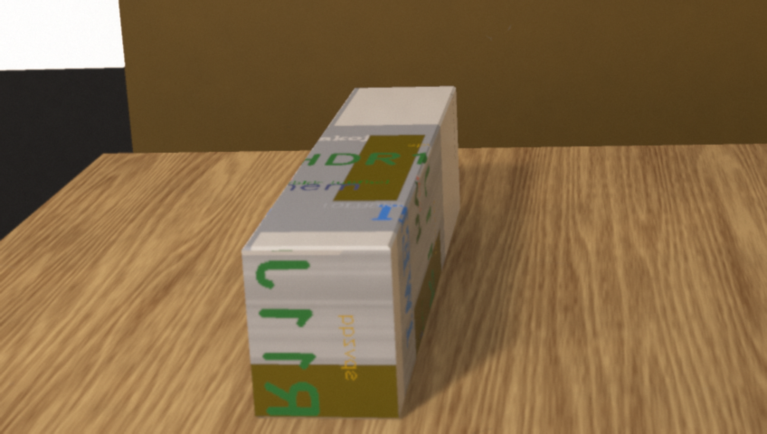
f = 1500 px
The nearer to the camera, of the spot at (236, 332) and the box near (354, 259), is the box near (354, 259).
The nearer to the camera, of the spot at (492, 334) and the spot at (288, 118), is the spot at (492, 334).
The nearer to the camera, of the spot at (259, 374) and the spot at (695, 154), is the spot at (259, 374).
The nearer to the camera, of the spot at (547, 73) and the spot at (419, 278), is the spot at (419, 278).
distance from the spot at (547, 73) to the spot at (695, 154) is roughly 115 millimetres
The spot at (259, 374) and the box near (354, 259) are 41 millimetres apart.
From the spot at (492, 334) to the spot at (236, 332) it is 76 millimetres.
